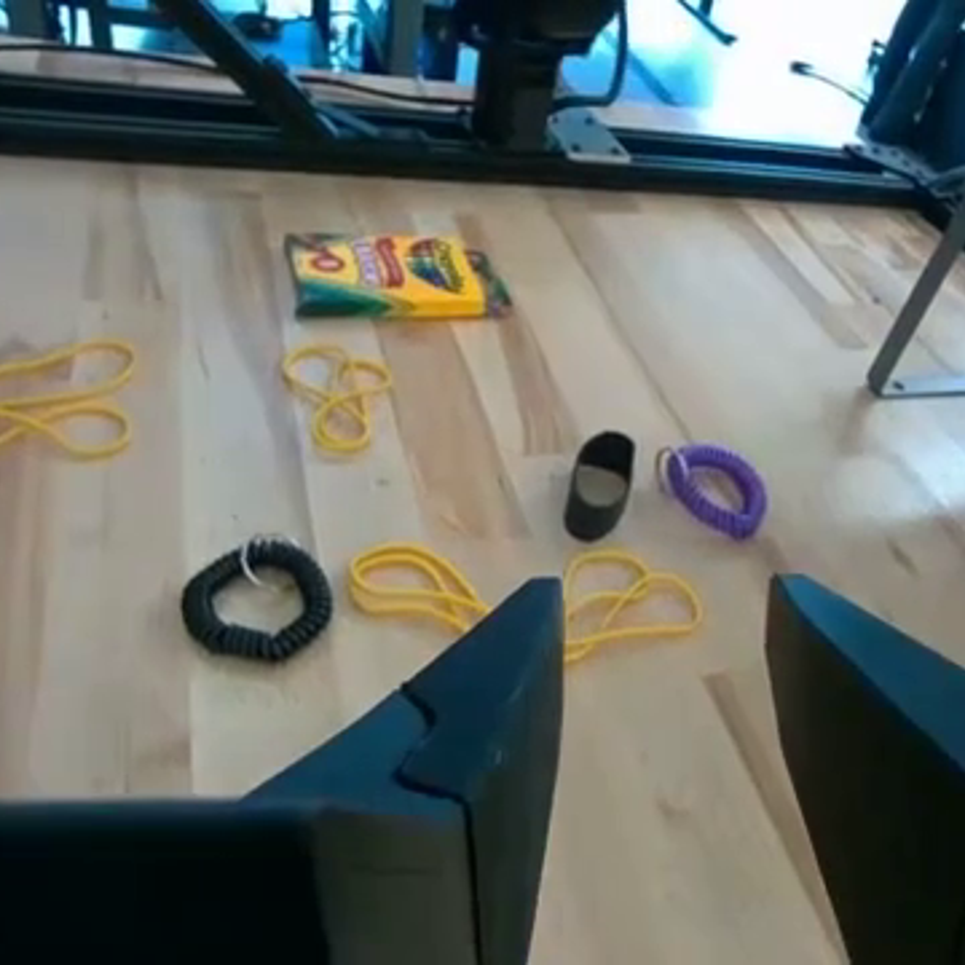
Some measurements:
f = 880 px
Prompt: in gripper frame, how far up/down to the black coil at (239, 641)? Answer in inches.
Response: The up/down offset of the black coil at (239, 641) from the tool axis, in the tool frame, is 3.9 in down.

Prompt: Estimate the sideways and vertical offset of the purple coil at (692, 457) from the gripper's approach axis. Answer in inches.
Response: In the gripper's own frame, pointing the fingers straight at the purple coil at (692, 457) calls for a shift of 1.3 in to the right and 3.2 in down.

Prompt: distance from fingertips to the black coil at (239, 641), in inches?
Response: The black coil at (239, 641) sits 9.0 in from the gripper's fingertips.

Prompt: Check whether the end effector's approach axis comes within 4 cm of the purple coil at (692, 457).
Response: nope

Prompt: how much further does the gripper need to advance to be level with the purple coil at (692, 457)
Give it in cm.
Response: The fingertips would come level with the purple coil at (692, 457) after a forward move of 29.7 cm.

